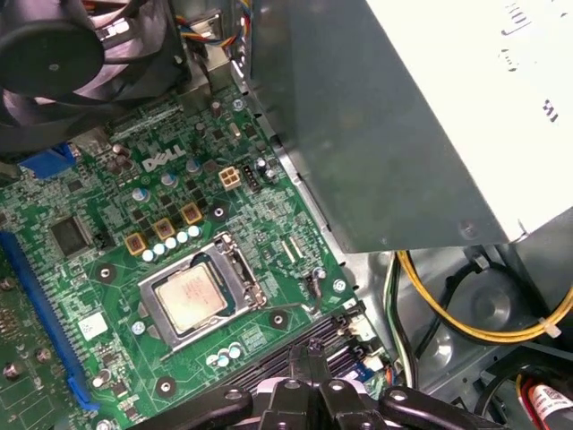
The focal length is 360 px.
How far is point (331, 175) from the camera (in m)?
0.181
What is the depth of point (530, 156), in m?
0.090
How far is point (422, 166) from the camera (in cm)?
10.5
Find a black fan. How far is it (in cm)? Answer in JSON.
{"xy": [71, 62], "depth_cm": 12.6}
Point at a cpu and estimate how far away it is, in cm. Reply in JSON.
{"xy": [190, 296], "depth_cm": 20.7}
